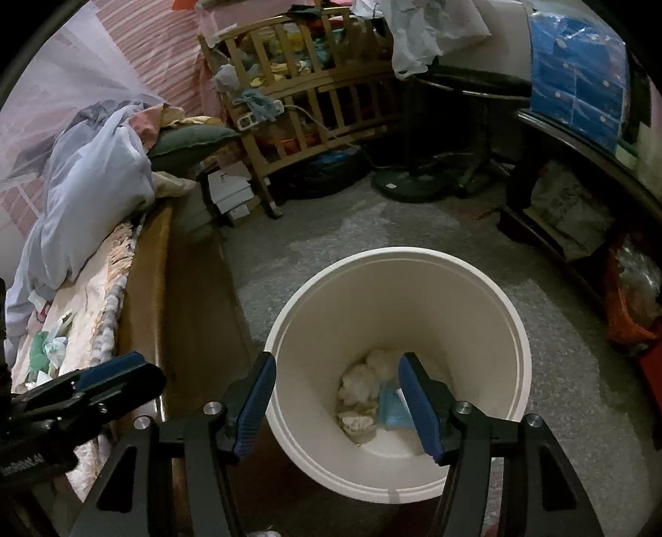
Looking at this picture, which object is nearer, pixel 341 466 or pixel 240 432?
pixel 240 432

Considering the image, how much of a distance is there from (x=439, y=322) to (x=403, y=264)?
4.63 inches

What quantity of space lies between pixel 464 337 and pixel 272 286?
0.620m

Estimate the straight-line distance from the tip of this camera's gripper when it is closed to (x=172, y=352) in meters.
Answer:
0.170

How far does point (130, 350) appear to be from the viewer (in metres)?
0.187

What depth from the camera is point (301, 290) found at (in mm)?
285

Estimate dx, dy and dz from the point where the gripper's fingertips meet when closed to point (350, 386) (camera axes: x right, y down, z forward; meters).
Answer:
(0.030, 0.127, 0.288)

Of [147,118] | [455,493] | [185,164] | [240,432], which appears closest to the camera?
[455,493]

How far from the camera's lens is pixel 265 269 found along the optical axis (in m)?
0.857

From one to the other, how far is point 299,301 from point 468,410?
0.743 ft

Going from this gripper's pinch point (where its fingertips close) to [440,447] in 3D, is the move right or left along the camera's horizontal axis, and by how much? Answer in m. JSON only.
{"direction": "right", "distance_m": 0.031}

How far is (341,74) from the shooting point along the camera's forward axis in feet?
2.279

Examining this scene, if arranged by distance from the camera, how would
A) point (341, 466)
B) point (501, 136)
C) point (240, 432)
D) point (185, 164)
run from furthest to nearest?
point (501, 136) → point (185, 164) → point (341, 466) → point (240, 432)

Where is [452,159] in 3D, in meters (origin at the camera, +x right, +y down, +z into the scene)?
(0.514, -0.566, 0.907)

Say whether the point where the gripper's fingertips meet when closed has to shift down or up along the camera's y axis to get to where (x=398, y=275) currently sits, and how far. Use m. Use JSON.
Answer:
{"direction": "up", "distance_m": 0.056}

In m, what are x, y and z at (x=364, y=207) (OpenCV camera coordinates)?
(0.122, -0.320, 0.942)

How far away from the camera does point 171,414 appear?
0.149 meters

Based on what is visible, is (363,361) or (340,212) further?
(340,212)

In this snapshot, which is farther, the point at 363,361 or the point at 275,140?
the point at 275,140

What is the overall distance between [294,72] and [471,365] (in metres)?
0.981

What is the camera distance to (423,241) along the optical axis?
77.8 cm

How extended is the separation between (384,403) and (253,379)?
0.343m

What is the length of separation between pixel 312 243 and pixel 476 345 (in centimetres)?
69.3

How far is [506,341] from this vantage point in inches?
8.44

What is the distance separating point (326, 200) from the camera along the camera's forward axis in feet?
3.352

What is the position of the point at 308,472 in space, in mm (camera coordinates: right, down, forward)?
(-20, 148, 171)

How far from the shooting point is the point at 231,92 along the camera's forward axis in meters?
0.611
